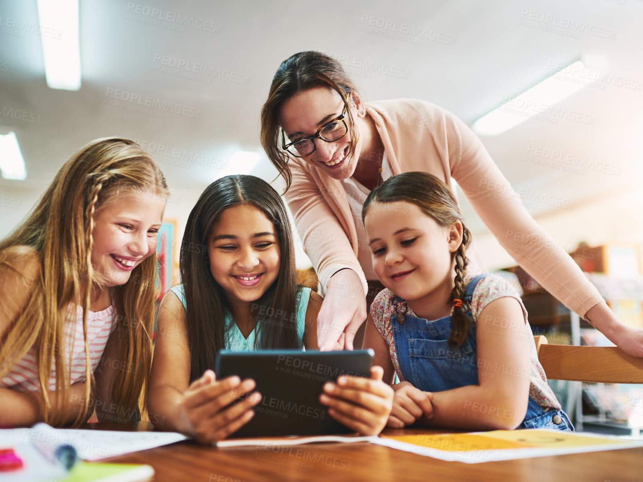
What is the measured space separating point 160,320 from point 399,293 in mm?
566

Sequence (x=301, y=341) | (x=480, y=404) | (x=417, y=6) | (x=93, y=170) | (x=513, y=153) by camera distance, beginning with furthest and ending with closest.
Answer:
(x=513, y=153) > (x=417, y=6) > (x=301, y=341) > (x=93, y=170) > (x=480, y=404)

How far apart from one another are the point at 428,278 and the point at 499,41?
271 cm

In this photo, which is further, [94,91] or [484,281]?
[94,91]

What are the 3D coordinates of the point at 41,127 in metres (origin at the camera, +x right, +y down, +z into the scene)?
(-2.46, -1.00, 4.46)

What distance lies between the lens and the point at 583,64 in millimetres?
3587

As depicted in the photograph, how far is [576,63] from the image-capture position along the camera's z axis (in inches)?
141

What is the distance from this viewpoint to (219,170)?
5.54 meters

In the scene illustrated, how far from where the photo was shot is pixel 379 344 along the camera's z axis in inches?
49.9

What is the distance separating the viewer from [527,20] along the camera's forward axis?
3.11m

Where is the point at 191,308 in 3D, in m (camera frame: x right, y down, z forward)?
(-0.32, 0.17, 1.25)

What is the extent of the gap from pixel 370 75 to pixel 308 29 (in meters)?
0.70

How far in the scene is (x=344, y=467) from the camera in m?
0.58

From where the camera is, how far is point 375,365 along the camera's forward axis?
1261mm

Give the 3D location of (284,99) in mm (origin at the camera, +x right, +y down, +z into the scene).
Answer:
(-98, -377, 1349)

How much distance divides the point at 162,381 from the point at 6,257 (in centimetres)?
39

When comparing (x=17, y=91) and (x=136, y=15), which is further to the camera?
(x=17, y=91)

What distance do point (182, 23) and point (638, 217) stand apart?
5383mm

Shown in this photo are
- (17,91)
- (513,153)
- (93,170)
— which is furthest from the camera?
(513,153)

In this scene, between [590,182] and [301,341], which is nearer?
[301,341]

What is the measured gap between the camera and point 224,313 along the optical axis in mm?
1353

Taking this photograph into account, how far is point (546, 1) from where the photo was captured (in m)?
2.96

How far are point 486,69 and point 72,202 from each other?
3301 mm
